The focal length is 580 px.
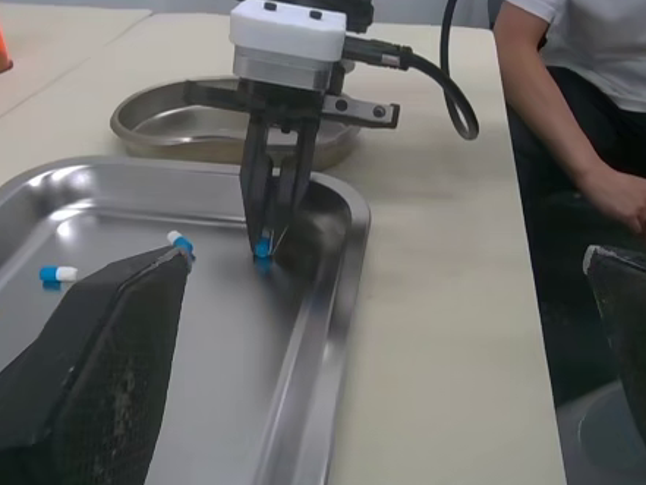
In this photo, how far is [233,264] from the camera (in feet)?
1.009

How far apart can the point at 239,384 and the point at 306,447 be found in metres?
0.058

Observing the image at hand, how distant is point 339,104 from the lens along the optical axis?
0.978ft

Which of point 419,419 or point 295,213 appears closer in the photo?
point 419,419

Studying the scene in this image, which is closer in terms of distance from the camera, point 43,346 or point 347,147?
point 43,346

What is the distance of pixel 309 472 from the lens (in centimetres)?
19.0

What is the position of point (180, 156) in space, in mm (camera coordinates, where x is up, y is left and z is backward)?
(56, 92, -374)

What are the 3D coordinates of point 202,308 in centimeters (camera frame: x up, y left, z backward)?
(-3.2, 5.8, -28.3)

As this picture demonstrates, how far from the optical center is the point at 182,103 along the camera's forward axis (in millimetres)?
457

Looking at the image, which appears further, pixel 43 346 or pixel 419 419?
pixel 419 419

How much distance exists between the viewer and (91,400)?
0.064m

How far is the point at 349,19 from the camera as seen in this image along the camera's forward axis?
30.0 cm

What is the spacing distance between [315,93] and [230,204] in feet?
0.293

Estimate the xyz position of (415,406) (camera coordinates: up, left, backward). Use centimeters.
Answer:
(-6.7, -3.8, -23.9)

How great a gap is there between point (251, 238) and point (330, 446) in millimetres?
134

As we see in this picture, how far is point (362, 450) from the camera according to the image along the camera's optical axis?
0.732ft

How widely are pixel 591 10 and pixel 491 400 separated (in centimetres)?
81.0

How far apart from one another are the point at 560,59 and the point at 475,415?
0.826 meters

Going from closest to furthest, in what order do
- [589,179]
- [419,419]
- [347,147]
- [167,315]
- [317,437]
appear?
[167,315], [317,437], [419,419], [347,147], [589,179]

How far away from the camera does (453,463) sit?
0.719 feet

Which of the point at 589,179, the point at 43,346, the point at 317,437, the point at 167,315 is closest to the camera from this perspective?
the point at 43,346

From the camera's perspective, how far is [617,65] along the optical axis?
87.5 cm

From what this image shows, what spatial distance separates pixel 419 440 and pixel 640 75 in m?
0.863
